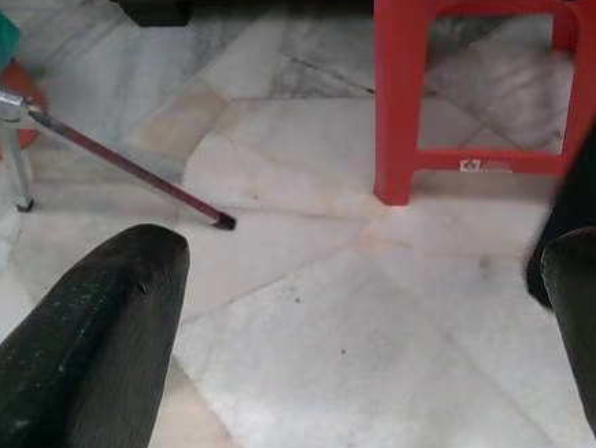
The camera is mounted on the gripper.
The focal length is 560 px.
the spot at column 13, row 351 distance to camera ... 65 millimeters
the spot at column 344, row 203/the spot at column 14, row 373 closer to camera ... The spot at column 14, row 373
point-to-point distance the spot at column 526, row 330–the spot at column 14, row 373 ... 781 millimeters
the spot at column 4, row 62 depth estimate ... 959 millimeters
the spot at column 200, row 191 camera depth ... 969 millimeters
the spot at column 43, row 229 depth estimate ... 1007 millimeters
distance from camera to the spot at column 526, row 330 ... 748 millimeters
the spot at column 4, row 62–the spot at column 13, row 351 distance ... 1045 millimeters
